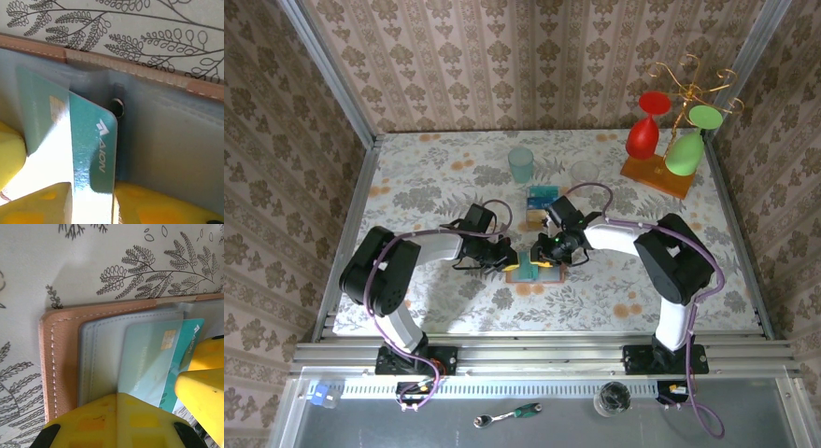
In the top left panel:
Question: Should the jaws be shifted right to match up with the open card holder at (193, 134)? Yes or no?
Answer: yes

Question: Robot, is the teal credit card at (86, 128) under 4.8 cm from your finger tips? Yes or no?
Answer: yes

